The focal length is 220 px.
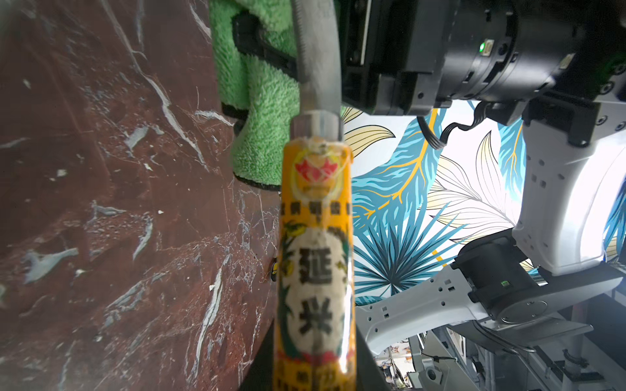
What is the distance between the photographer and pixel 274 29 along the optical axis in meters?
0.12

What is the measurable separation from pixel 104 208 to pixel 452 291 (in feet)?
1.29

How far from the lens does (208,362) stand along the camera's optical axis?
0.23m

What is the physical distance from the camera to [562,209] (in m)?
0.20

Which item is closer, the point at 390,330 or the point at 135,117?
the point at 135,117

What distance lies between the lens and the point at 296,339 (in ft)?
0.17

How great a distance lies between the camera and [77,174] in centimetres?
14.7

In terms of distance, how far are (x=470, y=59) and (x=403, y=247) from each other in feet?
2.12

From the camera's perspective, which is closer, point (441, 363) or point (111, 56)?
point (111, 56)

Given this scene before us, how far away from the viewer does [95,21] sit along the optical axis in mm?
182

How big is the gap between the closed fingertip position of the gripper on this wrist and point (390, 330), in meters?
0.30

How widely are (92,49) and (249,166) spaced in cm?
17.3

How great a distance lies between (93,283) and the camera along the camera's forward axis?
5.64 inches

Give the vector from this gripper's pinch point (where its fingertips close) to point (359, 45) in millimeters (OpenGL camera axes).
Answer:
(25, 124, -20)

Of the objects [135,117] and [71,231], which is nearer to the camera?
[71,231]

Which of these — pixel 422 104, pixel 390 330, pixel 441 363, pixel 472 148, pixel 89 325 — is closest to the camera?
pixel 422 104

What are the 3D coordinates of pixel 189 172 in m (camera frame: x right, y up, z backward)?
(-0.144, 0.025, -0.258)

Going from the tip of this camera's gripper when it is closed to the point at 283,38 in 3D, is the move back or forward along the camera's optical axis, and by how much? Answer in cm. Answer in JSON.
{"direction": "forward", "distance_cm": 2.4}

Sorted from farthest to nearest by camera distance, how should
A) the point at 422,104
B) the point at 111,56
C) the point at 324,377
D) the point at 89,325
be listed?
the point at 111,56 → the point at 89,325 → the point at 422,104 → the point at 324,377

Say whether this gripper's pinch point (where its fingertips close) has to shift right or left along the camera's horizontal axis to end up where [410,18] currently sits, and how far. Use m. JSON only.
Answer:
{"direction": "right", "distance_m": 0.043}

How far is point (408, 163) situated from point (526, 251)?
0.39m

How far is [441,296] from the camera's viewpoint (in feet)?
1.01

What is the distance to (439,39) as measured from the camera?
3.87 inches

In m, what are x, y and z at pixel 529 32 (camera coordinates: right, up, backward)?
(0.124, 0.087, -0.124)

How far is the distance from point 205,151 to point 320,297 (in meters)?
0.30

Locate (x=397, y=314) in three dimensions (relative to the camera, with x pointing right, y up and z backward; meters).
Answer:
(0.130, -0.171, -0.333)

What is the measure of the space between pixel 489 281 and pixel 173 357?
0.34m
